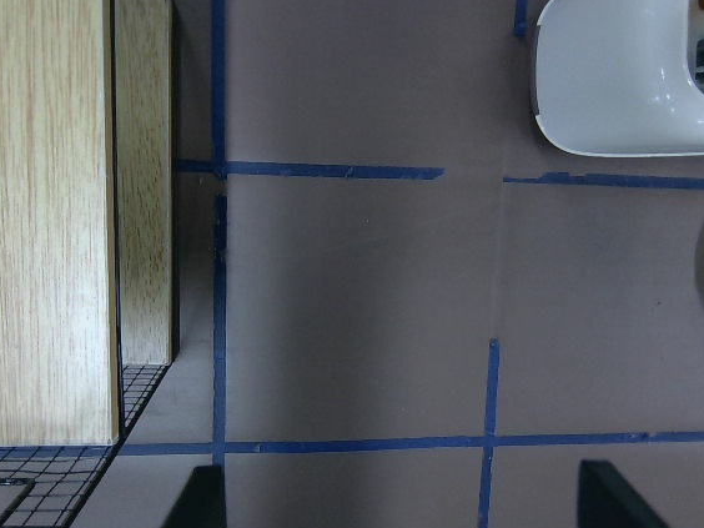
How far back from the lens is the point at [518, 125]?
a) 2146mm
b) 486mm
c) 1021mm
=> b)
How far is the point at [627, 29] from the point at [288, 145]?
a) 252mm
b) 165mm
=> a)
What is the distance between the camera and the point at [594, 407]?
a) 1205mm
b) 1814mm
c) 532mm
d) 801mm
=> c)
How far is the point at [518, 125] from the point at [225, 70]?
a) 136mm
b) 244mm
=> b)
